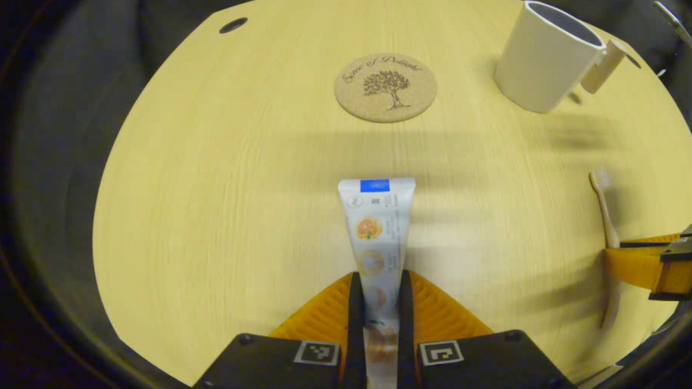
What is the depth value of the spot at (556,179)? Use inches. 5.8
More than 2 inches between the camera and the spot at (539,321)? Yep
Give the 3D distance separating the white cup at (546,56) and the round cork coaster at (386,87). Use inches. 5.8
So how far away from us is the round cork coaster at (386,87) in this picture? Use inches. 7.6
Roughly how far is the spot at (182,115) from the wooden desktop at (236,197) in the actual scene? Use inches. 6.2
